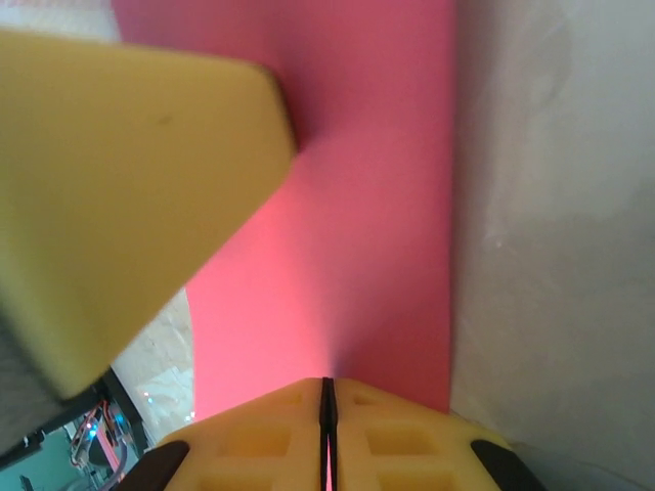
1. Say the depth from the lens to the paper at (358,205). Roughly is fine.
0.07m
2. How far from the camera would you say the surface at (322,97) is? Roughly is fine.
0.07m
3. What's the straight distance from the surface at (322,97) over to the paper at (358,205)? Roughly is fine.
0.02m
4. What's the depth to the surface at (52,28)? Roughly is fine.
0.17m
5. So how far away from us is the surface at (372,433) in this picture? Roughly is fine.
0.07m
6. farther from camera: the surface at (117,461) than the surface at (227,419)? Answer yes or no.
yes
